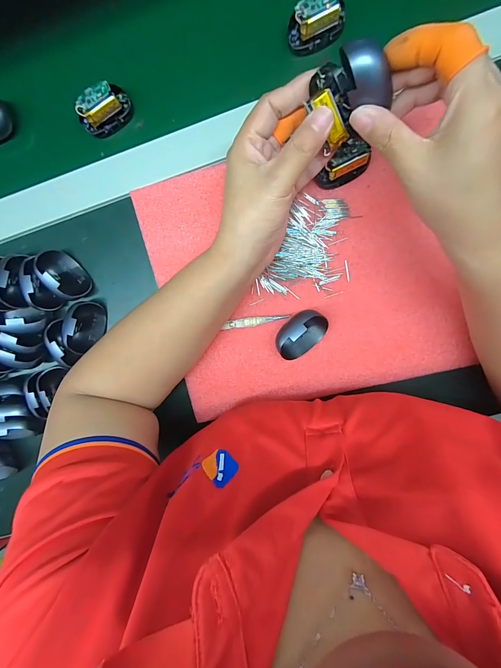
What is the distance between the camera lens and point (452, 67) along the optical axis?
0.568ft

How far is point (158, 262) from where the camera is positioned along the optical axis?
0.32 meters

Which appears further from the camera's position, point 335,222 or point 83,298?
point 83,298

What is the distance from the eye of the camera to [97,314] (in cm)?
34.7

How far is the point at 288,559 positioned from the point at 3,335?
0.35 m

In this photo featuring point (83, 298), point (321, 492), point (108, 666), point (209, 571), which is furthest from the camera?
point (83, 298)

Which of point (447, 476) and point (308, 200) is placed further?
point (308, 200)

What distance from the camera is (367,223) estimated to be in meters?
0.30

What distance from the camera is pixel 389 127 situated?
0.20m

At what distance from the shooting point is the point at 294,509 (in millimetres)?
189

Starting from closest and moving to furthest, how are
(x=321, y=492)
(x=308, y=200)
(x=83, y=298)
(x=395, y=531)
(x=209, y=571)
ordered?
(x=209, y=571) < (x=395, y=531) < (x=321, y=492) < (x=308, y=200) < (x=83, y=298)

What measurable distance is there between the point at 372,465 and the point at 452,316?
0.639 ft

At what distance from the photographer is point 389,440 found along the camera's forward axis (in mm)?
220

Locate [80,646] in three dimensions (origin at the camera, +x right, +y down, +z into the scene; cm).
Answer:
(-8.1, 14.9, 14.3)

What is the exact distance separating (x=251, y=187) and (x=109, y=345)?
0.18 metres

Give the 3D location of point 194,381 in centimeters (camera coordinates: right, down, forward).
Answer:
(-6.4, 5.4, 34.3)

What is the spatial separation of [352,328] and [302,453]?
14.8 centimetres

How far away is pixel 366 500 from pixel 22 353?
1.197 feet

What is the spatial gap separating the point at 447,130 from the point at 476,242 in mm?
74

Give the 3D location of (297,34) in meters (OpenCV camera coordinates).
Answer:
(0.044, -0.280, 0.281)

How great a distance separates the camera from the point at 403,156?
0.664ft

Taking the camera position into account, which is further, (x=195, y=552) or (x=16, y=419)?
(x=16, y=419)

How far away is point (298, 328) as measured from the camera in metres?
0.30
